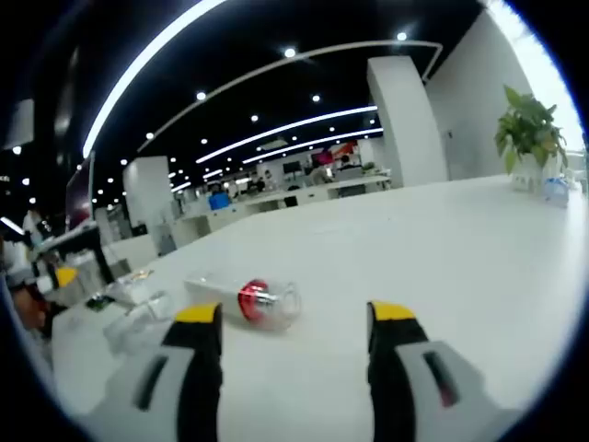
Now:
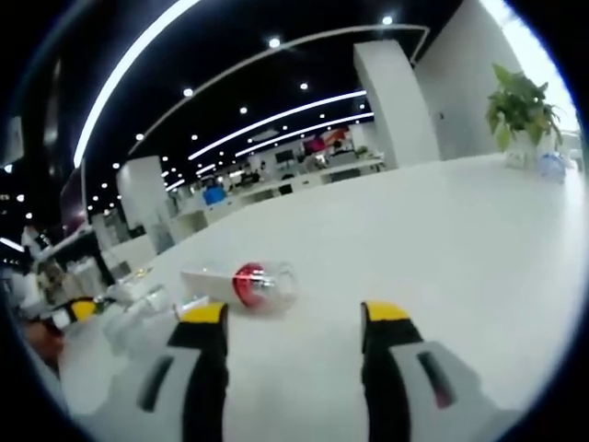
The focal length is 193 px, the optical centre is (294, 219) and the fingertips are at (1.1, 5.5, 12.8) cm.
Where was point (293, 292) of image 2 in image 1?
[296, 310]
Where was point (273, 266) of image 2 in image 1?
[279, 285]
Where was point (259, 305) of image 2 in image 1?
[261, 321]
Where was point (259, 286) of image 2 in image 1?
[263, 303]
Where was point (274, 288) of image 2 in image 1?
[278, 306]
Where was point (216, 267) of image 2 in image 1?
[220, 279]
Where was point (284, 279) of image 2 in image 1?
[289, 298]
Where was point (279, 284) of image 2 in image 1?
[283, 302]
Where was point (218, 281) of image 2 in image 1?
[223, 295]
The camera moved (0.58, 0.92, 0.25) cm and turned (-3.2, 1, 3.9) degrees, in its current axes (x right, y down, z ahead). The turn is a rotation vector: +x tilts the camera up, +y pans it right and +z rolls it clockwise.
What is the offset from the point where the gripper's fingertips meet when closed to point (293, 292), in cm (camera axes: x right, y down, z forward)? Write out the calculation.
Match in image 1: (296, 310)
Lens distortion: small
With the camera's turn undone = (296, 310) rotated by (3.2, -1, -3.9) degrees = (298, 297)
Shift in x = 298 - 293 = 5 px, too small to triangulate
Depth by eye ≈ 17.5 cm
Right of the camera ≈ -0.2 cm
Down from the camera ≈ 6.9 cm
Offset = (right, down, depth) - fingertips = (-0.2, 6.9, 17.5) - (1.1, 5.5, 12.8) = (-1.3, 1.4, 4.7) cm
Between the fingers? no
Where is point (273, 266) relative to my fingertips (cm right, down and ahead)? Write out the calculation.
Match in image 1: (279, 285)
Lens distortion: small
With the camera's turn undone = (279, 285) rotated by (3.2, -1, -3.9) degrees = (280, 274)
Shift in y = 274 - 266 = 8 px, too small to triangulate
Depth by eye ≈ 17.6 cm
Right of the camera = (x - centre x) · depth / focal length = (273 - 294) · 17.6 / 193 = -1.9 cm
Down from the camera = (y - centre y) · depth / focal length = (266 - 219) · 17.6 / 193 = 4.3 cm
Offset = (right, down, depth) - fingertips = (-1.9, 4.3, 17.6) - (1.1, 5.5, 12.8) = (-3.0, -1.2, 4.8) cm
Between the fingers? no
